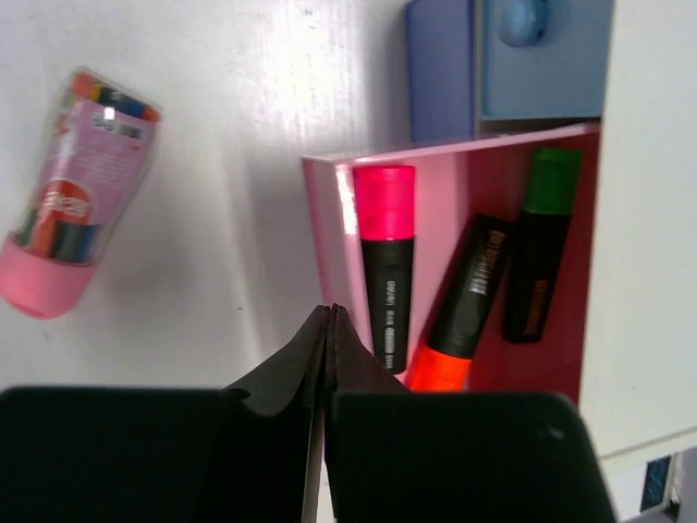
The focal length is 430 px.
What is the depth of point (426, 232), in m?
0.22
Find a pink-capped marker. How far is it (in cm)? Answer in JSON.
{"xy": [386, 187], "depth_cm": 18.9}
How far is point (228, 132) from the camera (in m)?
0.26
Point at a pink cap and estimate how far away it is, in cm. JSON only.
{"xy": [41, 288], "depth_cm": 21.6}
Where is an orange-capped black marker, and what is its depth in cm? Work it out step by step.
Pixel: (441, 364)
Opposite edges: (443, 300), (487, 315)
Size in pixels = sqrt((487 - 443)^2 + (315 - 300)^2) = 46 px
Real size: about 2.4 cm
Distance from the camera = focal length * real size / size in pixels = 430 * 2.4 / 46 = 22.4 cm
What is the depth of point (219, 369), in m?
0.30
